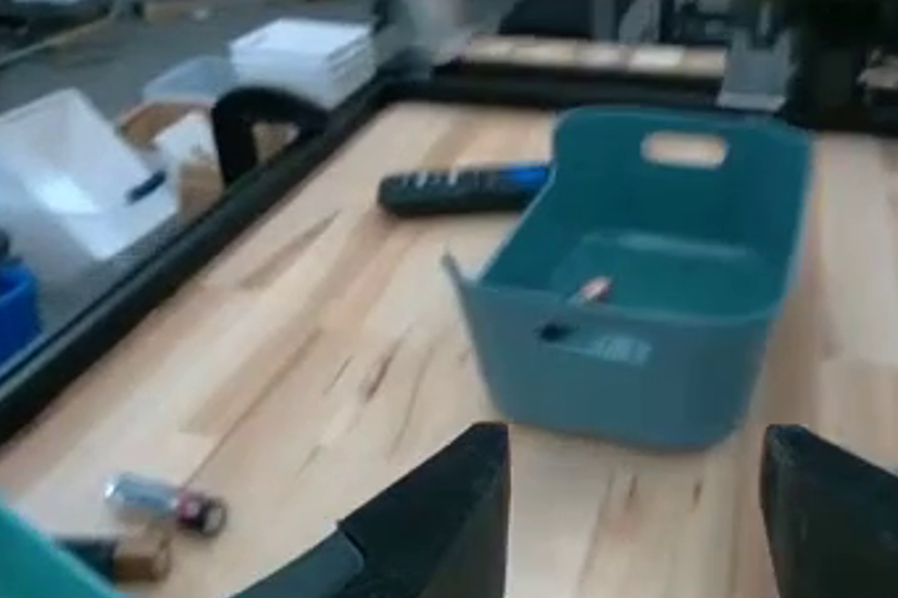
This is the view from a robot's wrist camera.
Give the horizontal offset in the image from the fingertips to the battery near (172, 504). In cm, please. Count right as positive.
-16.6
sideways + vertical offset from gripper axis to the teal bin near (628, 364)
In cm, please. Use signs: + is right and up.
[1.4, -7.8]
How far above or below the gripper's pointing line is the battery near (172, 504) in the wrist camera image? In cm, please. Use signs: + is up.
-12.9
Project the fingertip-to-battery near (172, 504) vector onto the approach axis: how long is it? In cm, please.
19.4
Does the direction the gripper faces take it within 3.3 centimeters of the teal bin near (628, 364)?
nope
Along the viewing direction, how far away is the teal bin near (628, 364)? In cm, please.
33.8
